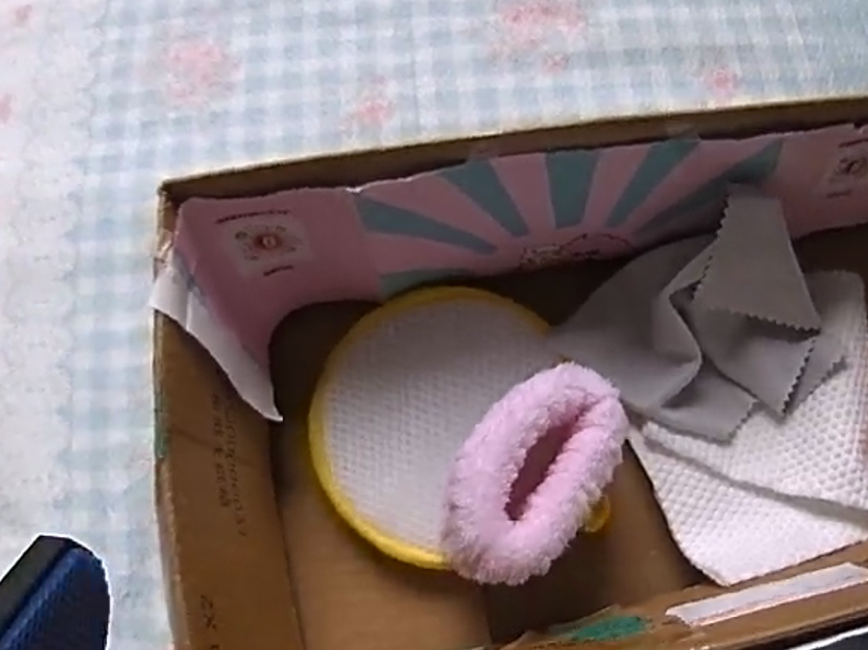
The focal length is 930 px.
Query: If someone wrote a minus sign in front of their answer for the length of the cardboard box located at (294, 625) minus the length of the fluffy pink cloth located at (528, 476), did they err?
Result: yes
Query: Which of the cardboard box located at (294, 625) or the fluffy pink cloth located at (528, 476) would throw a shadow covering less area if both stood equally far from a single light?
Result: the fluffy pink cloth
